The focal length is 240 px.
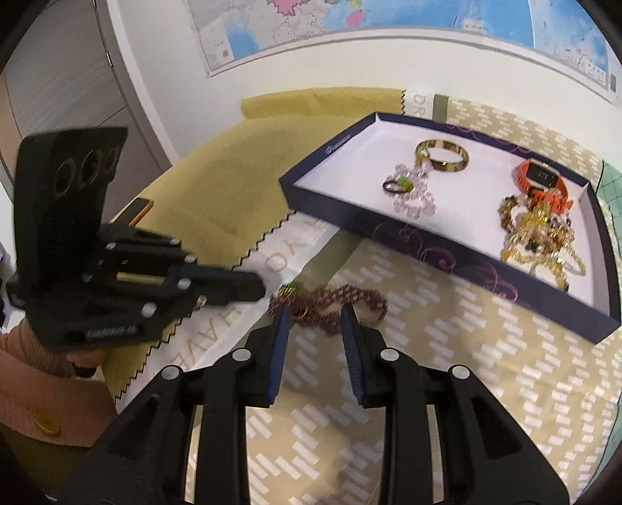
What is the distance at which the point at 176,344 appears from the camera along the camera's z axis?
14.7 centimetres

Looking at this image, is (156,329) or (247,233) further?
(247,233)

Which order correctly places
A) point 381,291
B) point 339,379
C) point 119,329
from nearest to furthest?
point 119,329, point 339,379, point 381,291

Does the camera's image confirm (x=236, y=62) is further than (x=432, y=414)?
Yes

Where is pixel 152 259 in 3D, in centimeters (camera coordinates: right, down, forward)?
(-10.7, 0.6, 13.3)

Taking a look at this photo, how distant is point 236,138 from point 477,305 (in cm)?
44.7

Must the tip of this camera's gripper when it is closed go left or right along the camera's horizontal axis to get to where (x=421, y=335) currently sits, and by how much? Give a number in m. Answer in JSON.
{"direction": "right", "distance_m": 0.061}

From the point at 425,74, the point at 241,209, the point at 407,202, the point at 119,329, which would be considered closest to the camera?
the point at 119,329

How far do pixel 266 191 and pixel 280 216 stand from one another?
0.169ft

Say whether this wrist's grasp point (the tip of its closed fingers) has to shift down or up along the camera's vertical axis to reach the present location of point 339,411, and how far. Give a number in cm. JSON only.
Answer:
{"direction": "down", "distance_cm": 4.8}

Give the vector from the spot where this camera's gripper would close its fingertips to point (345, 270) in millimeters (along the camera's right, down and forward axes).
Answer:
(21, -22, 33)

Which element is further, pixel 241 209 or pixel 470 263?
pixel 241 209

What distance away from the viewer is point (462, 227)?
159 millimetres

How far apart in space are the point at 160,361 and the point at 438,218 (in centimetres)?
24.1

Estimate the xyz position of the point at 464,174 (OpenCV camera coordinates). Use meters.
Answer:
(0.151, -0.076, 0.197)

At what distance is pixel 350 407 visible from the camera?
0.341ft

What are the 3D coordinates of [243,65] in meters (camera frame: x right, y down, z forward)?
(-0.175, -0.464, 0.448)

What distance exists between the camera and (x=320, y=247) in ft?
0.593

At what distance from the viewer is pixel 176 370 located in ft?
0.211

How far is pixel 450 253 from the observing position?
127 millimetres

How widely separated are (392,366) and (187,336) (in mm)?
146

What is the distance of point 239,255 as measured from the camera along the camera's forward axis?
0.193 m

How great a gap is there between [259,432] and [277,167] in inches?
10.61

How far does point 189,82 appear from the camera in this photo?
620 mm

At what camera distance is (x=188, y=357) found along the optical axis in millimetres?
139

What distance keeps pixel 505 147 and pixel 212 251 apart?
33.0 centimetres

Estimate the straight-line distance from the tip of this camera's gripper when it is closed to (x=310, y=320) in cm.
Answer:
1.4
